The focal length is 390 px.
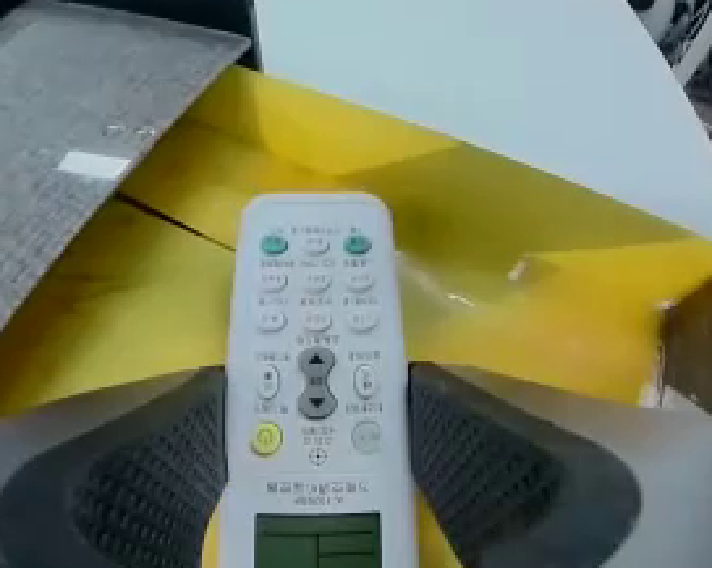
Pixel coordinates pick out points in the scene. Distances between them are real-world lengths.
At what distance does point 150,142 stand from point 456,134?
14.5cm

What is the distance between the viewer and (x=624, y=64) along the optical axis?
219 mm

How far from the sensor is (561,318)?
14.4 cm

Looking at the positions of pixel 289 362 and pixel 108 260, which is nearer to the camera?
pixel 289 362

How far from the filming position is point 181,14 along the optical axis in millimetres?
114

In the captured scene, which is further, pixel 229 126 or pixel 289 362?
pixel 229 126

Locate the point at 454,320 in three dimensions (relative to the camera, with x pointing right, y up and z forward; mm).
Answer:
(35, -14, 143)

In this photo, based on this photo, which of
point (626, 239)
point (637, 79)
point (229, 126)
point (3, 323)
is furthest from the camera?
point (637, 79)

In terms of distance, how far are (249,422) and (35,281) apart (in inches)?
2.54

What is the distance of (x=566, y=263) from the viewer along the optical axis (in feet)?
0.48

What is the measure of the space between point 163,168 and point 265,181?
0.154 ft

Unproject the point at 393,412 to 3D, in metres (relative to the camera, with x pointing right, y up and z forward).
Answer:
(0.010, -0.033, 0.104)

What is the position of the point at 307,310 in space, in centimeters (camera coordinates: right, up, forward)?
(-1.3, -0.7, 10.7)

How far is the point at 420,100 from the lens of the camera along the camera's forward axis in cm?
19.5

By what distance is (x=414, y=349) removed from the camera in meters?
0.14

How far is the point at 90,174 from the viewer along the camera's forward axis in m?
0.10

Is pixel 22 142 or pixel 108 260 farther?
pixel 108 260

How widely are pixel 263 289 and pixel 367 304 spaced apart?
0.03 metres

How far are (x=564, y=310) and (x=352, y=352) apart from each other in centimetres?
8.8

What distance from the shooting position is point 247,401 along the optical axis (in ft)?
0.33

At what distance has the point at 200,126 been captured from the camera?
16.2 centimetres

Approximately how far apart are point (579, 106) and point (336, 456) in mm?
220

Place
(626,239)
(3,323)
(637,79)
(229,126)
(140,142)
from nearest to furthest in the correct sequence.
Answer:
(3,323) → (140,142) → (626,239) → (229,126) → (637,79)
